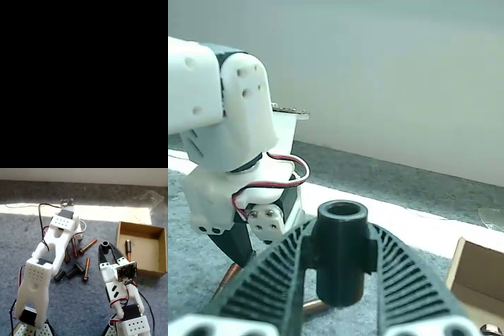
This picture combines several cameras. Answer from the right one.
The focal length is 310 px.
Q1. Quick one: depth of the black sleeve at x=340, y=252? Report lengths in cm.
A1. About 11.5 centimeters.

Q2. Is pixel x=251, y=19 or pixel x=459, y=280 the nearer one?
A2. Pixel x=459, y=280.

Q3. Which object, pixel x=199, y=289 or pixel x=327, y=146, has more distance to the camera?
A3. Pixel x=327, y=146.

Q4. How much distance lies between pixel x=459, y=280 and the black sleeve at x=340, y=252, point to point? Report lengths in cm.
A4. About 20.5 centimeters.

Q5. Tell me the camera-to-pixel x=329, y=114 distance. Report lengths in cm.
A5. About 49.1 centimeters.

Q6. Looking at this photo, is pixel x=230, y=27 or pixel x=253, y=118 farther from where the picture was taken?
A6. Pixel x=230, y=27.

